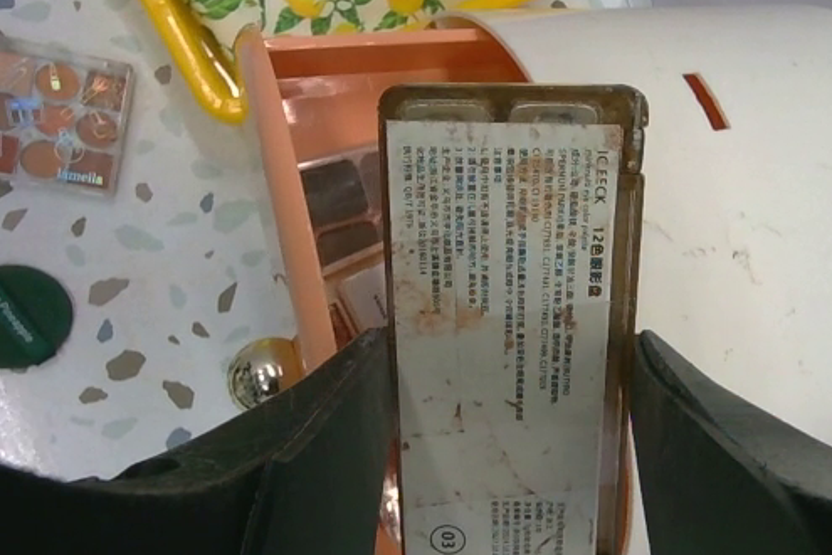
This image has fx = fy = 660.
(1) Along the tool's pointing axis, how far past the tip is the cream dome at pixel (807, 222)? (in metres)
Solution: 0.060 m
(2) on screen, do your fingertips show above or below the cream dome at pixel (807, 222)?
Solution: below
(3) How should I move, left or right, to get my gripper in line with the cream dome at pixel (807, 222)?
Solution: right
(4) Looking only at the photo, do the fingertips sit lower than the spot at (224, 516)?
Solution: no
